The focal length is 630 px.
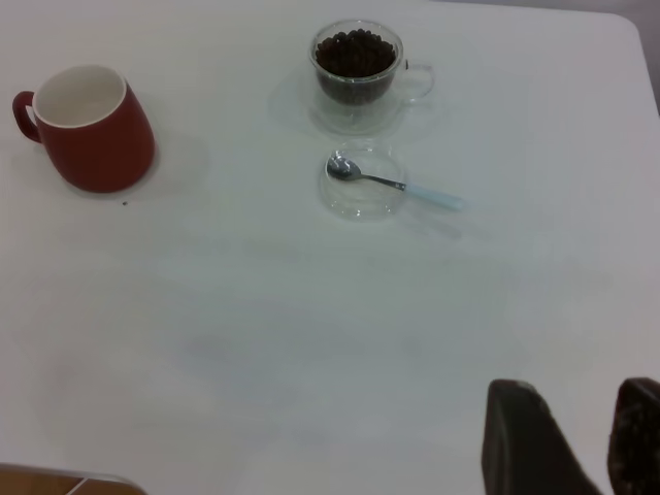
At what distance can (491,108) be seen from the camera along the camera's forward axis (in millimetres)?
642

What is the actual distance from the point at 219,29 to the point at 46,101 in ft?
0.794

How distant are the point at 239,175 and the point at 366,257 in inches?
5.89

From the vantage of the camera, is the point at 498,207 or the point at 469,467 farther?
the point at 498,207

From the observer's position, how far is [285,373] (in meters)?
0.490

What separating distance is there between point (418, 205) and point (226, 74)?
0.848ft

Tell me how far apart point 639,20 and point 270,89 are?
1.455ft

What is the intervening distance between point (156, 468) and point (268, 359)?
4.44 inches

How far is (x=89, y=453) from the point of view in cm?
45.9

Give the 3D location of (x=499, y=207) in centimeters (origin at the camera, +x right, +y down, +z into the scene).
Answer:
(16.0, -4.1, 57.6)

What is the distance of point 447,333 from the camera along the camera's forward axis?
50.8 cm

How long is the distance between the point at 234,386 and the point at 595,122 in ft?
1.432

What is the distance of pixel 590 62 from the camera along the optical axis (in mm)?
677

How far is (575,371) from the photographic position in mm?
489

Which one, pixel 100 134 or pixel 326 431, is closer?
pixel 326 431

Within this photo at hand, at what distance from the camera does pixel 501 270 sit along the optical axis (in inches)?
21.25

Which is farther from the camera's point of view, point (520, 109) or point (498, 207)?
point (520, 109)

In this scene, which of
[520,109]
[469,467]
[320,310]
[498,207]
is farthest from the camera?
[520,109]

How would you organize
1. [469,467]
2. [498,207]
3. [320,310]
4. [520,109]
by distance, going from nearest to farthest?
[469,467] < [320,310] < [498,207] < [520,109]

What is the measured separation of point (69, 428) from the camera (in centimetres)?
46.9

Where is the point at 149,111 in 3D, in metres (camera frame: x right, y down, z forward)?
(-0.179, -0.144, 0.642)

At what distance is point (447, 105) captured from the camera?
64.5cm

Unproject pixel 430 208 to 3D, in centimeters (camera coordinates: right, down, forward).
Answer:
(9.7, -4.1, 57.6)
